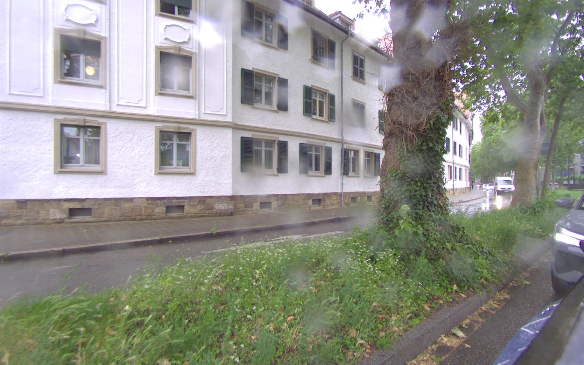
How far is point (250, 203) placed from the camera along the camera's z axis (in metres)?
13.6

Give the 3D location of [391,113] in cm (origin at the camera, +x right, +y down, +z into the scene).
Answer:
(169, -103, 496)

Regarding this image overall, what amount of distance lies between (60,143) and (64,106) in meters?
1.24

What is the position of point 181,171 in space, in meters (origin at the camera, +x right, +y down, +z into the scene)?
(-4.22, -0.30, 11.90)

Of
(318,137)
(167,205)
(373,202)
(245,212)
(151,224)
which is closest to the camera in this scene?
(373,202)

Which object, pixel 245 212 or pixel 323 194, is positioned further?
pixel 323 194

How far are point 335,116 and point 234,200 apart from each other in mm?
7814

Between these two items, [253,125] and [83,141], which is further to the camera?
[253,125]

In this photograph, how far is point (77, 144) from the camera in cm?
1108

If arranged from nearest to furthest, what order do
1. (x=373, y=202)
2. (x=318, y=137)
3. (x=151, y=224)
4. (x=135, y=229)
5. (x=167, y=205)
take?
1. (x=373, y=202)
2. (x=135, y=229)
3. (x=151, y=224)
4. (x=167, y=205)
5. (x=318, y=137)

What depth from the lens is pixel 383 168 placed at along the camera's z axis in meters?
5.16

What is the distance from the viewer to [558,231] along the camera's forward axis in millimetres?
3963

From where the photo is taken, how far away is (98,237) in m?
8.09

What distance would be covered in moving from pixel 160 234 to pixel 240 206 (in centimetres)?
511

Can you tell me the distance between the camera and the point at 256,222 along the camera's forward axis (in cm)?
1105

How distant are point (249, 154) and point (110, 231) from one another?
6300mm

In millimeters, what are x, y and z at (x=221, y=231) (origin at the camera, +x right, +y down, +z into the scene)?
(-2076, 1557, 9381)

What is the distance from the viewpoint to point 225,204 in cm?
1263

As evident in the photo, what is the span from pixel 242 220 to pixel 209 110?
4603 mm

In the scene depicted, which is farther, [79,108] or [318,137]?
[318,137]

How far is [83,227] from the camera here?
9.59m

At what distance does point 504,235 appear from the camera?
240 inches

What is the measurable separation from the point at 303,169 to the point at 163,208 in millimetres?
6983
